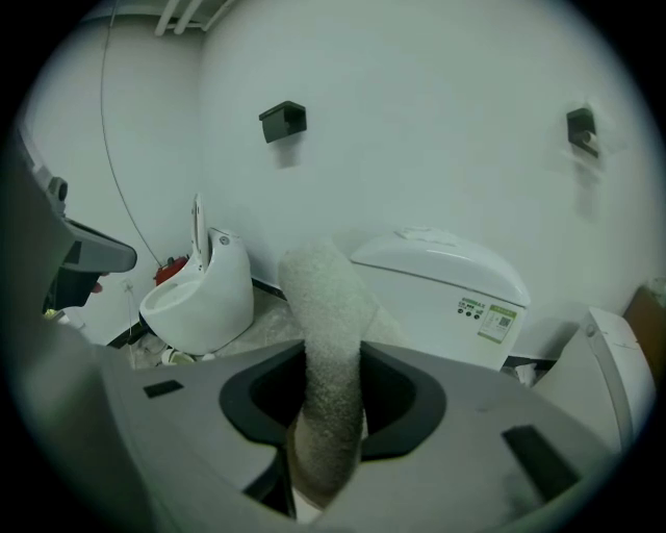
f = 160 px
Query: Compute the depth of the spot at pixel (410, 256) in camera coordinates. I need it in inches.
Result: Roughly 10.7 in.
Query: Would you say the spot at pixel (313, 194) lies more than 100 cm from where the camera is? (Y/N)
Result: N.
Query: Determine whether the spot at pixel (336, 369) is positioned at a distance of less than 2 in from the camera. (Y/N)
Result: N.
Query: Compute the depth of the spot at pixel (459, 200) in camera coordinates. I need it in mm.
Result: Roughly 401 mm.
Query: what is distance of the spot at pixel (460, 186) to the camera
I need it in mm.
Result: Roughly 383 mm.
